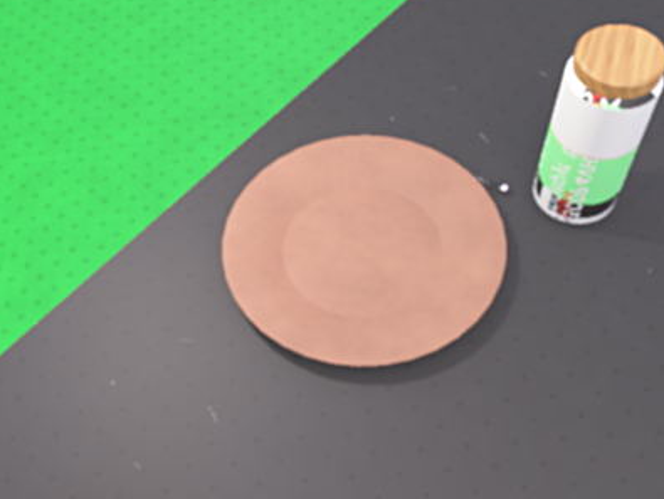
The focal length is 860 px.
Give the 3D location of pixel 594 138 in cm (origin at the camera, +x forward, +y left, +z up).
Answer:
(61.9, -18.1, 7.6)

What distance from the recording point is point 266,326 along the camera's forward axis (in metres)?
0.637

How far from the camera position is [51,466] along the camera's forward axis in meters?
0.591

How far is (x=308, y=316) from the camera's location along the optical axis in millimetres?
648

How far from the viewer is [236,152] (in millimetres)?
757

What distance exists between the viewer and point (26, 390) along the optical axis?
62.7 centimetres

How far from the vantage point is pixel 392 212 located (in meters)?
0.709

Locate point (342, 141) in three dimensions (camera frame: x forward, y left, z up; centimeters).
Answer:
(74.0, -0.8, 9.1)

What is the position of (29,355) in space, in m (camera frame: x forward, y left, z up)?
(0.644, 0.233, -0.081)

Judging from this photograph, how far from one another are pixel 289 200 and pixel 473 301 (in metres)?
0.173

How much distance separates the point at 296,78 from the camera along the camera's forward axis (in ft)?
6.173

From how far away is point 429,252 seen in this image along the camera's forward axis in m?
0.685

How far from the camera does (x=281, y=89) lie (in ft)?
6.111

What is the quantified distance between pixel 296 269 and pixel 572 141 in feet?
0.731
